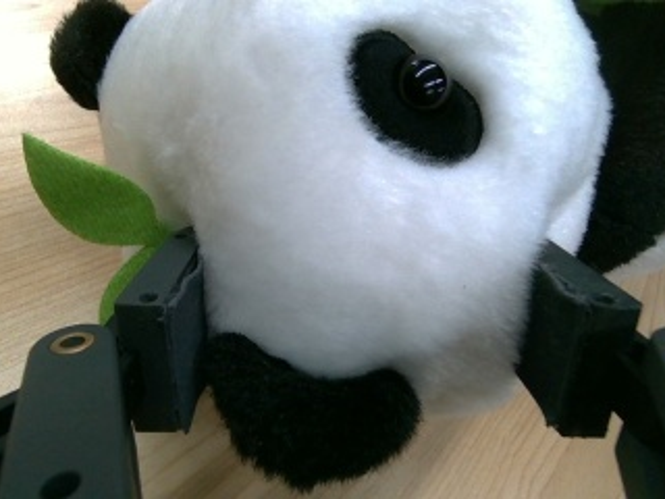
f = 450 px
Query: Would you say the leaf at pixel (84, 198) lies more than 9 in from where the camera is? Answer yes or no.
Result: no
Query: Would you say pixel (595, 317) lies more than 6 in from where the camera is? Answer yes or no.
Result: no
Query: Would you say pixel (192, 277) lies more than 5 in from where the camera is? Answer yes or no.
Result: no
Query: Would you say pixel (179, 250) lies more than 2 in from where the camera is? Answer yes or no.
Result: yes
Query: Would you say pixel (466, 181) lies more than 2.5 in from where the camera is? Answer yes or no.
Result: yes
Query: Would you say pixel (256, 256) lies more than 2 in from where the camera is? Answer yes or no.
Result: yes
